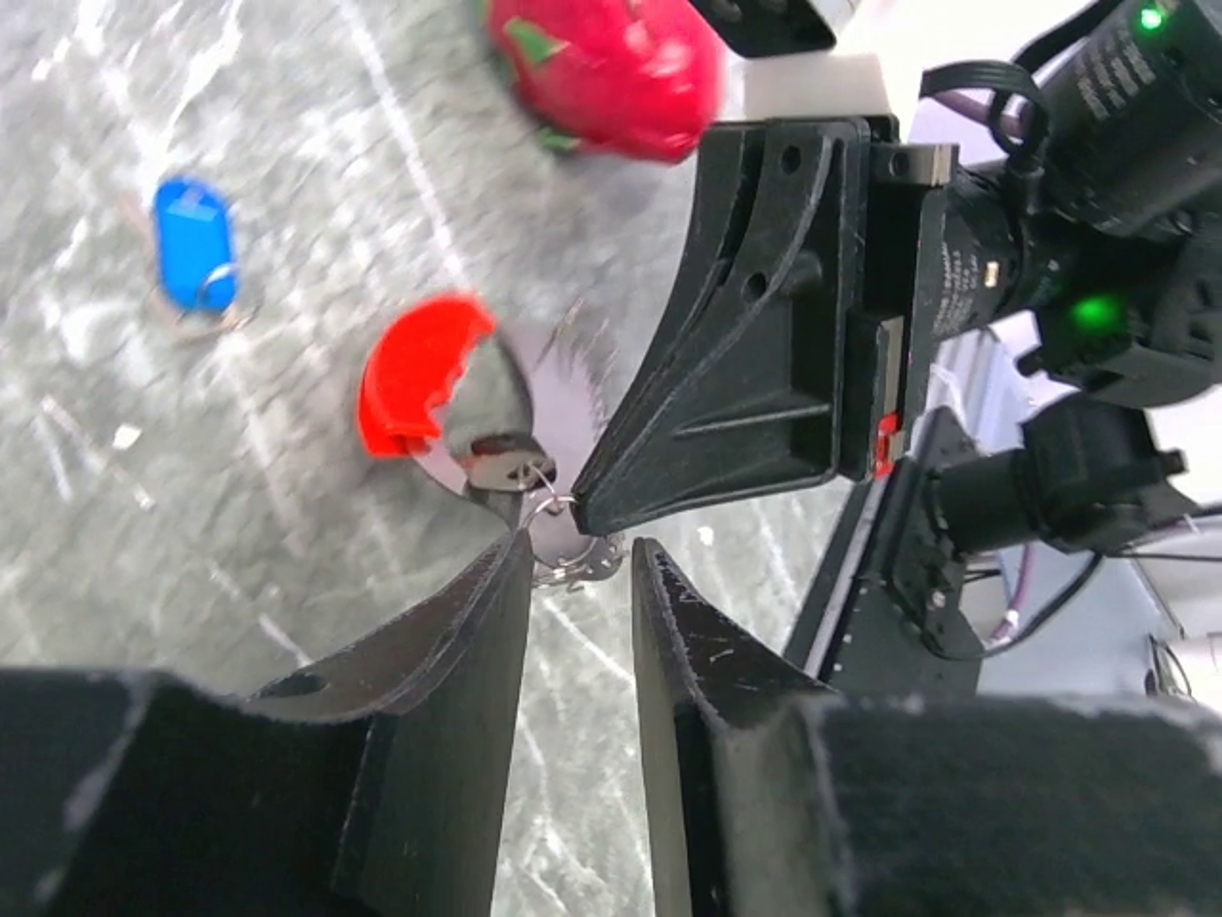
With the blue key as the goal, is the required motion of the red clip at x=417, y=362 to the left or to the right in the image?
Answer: Left
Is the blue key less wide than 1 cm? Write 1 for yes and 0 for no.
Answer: 0
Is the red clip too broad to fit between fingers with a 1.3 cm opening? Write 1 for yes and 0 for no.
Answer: 1
